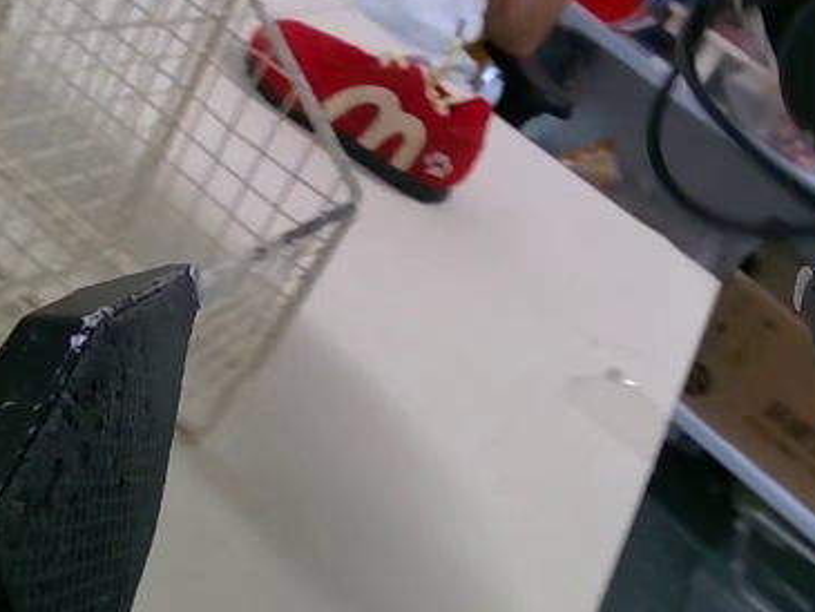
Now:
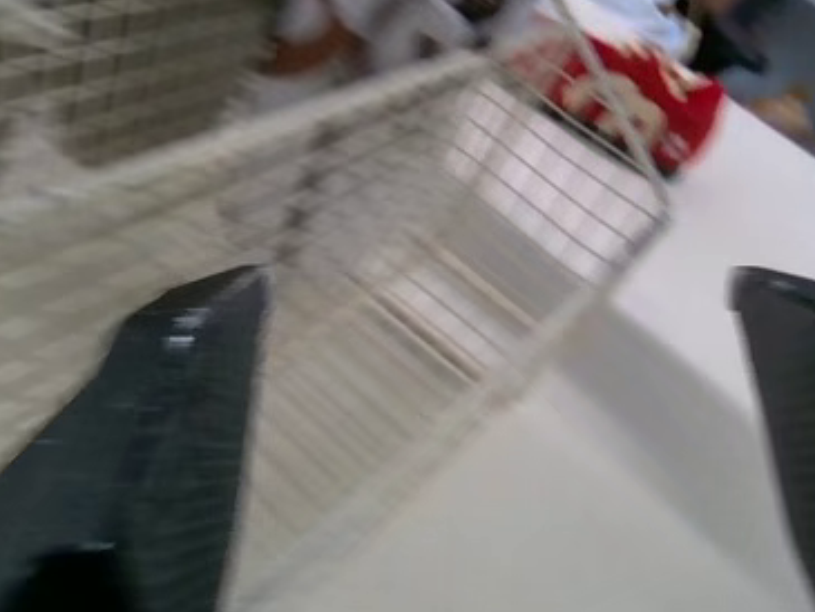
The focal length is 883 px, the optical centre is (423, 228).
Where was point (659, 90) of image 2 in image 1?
[421, 103]
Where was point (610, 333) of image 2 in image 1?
[334, 354]
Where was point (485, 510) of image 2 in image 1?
hidden
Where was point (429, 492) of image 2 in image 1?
hidden
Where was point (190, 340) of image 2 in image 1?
on the gripper
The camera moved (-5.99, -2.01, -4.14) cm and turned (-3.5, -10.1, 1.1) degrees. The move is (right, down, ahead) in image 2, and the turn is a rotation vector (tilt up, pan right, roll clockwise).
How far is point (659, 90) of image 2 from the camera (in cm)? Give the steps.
Match in image 1: (421, 103)
Lens distortion: small
With the camera's turn undone = (421, 103) rotated by (3.5, 10.1, -1.1) degrees = (576, 43)
Disparity in x = 576 - 659 = -83 px
Pixels from centre = 576 - 423 = 153 px
Depth = (focal length · move right - pixels from centre · move ahead) / disparity = (883 · (-5.99) - 153 · (-4.14)) / (-83) = (-5289.17 - (-633.42)) / (-83) = -4655.75 / (-83) = 56.1 cm
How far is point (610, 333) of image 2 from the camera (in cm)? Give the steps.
Match in image 1: (334, 354)
Lens distortion: small
With the camera's turn undone = (334, 354) rotated by (3.5, 10.1, -1.1) degrees = (492, 299)
Disparity in x = 492 - 610 = -118 px
Pixels from centre = 492 - 423 = 69 px
Depth = (focal length · move right - pixels from centre · move ahead) / disparity = (883 · (-5.99) - 69 · (-4.14)) / (-118) = (-5289.17 - (-285.66)) / (-118) = -5003.51 / (-118) = 42.4 cm
